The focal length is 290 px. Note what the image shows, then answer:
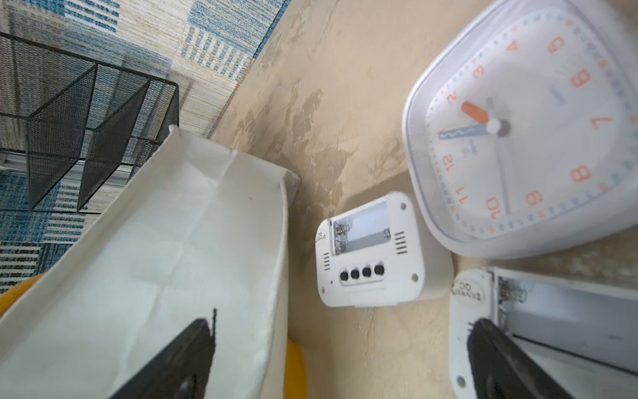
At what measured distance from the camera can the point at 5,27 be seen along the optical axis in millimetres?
445

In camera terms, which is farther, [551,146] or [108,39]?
[108,39]

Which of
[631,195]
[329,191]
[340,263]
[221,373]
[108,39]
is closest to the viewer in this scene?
[631,195]

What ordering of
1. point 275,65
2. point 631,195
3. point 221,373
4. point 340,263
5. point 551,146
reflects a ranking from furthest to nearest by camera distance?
point 275,65 > point 340,263 > point 221,373 > point 551,146 > point 631,195

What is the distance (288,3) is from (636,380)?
19.97 inches

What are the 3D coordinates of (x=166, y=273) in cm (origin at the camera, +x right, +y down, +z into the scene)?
(-9.8, 4.3, 20.2)

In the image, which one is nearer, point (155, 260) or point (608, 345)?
point (608, 345)

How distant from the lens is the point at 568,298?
0.333ft

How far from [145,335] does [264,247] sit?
82mm

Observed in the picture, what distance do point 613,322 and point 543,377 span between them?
0.048m

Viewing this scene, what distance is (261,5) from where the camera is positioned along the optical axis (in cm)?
43.9

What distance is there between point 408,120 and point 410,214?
1.86 inches

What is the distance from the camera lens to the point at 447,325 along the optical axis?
16.1 centimetres

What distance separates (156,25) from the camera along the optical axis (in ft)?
1.514

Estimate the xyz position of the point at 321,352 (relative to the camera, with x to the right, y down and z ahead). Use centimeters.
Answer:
(0.3, 11.3, 24.6)

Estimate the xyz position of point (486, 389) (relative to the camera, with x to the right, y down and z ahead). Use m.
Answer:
(0.051, 0.053, 0.089)

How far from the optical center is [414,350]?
176 millimetres

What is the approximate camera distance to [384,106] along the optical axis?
21.8 cm

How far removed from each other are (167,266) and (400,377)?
162mm

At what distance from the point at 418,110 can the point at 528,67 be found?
0.053 metres

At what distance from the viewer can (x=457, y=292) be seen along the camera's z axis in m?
0.127

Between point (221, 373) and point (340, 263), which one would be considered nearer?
point (221, 373)

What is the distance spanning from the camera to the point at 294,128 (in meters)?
0.332
